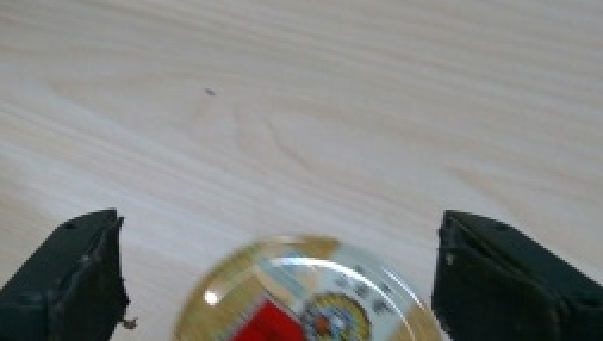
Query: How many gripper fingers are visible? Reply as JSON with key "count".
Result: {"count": 2}
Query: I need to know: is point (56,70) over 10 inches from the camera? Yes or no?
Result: no
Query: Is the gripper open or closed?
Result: It is open.
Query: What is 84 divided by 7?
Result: 12
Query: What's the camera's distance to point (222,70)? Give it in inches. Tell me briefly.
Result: Point (222,70) is at a depth of 8.4 inches.
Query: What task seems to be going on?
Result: The gripper seems to be lining up to grasp a round, shiny, patterned object.
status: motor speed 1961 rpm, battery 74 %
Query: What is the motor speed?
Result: 1961 rpm
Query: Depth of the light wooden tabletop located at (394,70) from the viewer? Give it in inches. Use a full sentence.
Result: Relative to the camera, the light wooden tabletop located at (394,70) sits at a depth of 8.7 inches.
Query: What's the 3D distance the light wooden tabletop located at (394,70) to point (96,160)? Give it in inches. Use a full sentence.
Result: Taking depth into account, the light wooden tabletop located at (394,70) and point (96,160) are 4.9 inches apart.
